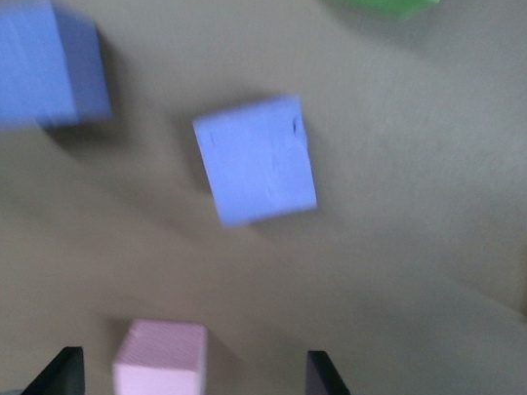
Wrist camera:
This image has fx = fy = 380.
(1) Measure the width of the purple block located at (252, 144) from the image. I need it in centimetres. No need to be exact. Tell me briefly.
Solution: About 6 cm, judging by the image.
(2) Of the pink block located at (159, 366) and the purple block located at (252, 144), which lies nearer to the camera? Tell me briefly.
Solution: The purple block, I think.
